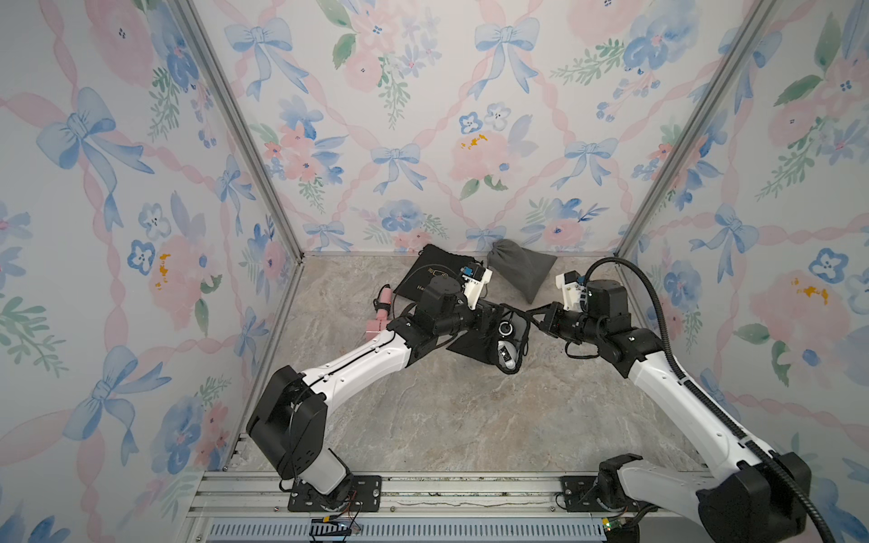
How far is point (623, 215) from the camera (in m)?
1.135
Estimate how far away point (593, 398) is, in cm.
90.1
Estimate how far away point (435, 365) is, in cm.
96.0
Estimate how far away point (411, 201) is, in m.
1.103
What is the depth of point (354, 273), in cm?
117.2
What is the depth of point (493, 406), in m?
0.886
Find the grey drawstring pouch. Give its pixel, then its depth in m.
(505, 256), 1.127 m
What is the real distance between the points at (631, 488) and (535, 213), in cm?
80.6
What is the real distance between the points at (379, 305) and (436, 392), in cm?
31.6
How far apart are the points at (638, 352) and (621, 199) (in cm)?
72.0
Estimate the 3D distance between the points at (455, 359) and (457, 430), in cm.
19.3
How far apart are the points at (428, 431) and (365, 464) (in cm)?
16.4
